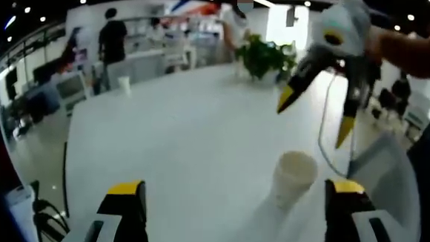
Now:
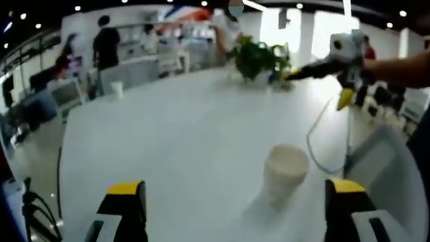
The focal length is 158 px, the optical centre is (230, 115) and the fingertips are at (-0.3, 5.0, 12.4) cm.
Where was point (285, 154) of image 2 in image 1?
[294, 162]
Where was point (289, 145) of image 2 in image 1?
[299, 152]
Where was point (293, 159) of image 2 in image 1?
[302, 167]
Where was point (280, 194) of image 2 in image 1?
[287, 199]
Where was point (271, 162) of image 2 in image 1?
[281, 168]
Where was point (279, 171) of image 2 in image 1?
[287, 177]
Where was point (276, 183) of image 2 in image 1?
[284, 189]
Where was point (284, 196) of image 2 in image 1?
[290, 200]
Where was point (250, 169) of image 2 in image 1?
[258, 171]
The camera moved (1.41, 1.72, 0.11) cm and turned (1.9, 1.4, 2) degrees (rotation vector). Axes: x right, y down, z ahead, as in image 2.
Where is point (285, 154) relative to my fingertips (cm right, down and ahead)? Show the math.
In image 1: (294, 162)
Lens distortion: too large to triangulate
Depth ≈ 24.2 cm
Right of the camera ≈ 8.8 cm
Down from the camera ≈ 6.4 cm
Offset = (right, down, depth) - fingertips = (8.8, 6.4, 24.2) - (-0.3, 5.0, 12.4) = (9.1, 1.4, 11.8) cm
Between the fingers? no
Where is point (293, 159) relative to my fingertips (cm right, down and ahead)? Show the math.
In image 1: (302, 167)
Lens distortion: too large to triangulate
Depth ≈ 23.0 cm
Right of the camera ≈ 9.9 cm
Down from the camera ≈ 7.0 cm
Offset = (right, down, depth) - fingertips = (9.9, 7.0, 23.0) - (-0.3, 5.0, 12.4) = (10.2, 2.0, 10.6) cm
Between the fingers? no
